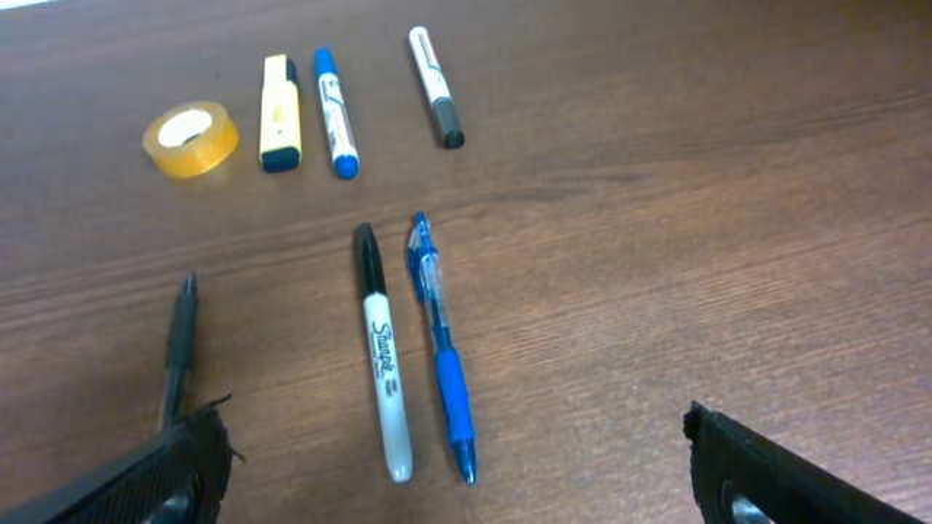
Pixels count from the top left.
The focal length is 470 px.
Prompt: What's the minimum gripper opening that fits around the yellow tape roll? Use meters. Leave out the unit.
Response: 0.055

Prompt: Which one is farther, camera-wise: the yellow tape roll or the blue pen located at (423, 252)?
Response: yellow tape roll

